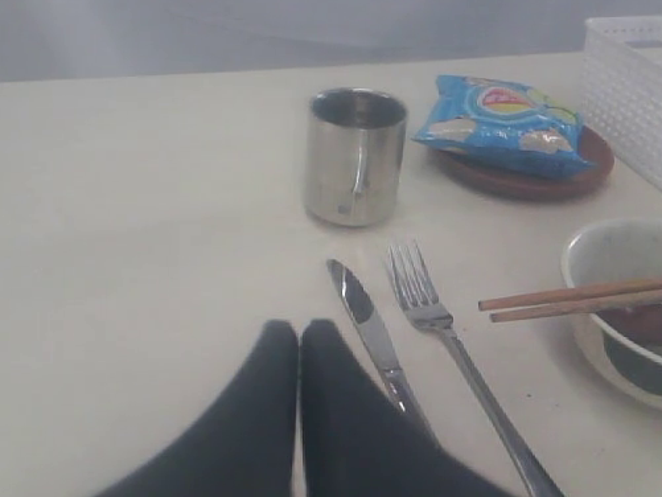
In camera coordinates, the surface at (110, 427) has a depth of 30.9 cm.
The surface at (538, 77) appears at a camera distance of 71.0 cm.
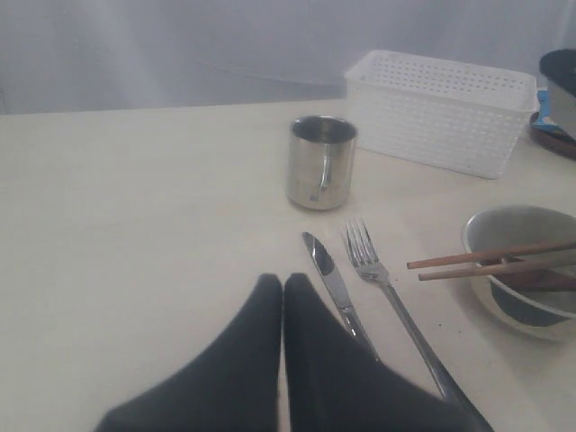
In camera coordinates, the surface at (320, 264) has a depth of 37.7 cm.
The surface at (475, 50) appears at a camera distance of 77.6 cm.
